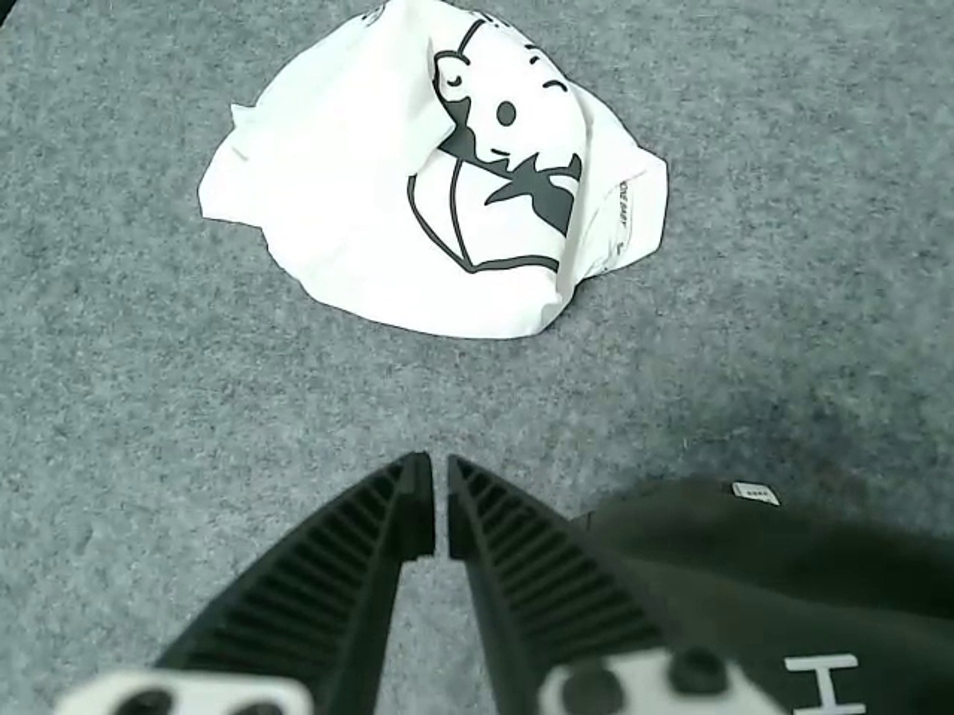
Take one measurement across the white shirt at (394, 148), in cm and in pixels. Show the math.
True span ≈ 16.7 cm
Opposite edges: (286, 66), (575, 285)
Span in pixels = √((575 − 286)² + (285 − 66)²) = 363 px
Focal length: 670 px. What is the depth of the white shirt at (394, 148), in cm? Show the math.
Depth = focal length × true span / span in pixels = 670 × 16.7 / 363 = 30.8 cm
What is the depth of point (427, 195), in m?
0.295
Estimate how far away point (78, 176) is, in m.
0.345
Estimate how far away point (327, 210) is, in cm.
29.9
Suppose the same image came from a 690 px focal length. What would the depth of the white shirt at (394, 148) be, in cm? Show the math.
Depth = focal length × true span / span in pixels = 690 × 16.7 / 363 = 31.7 cm
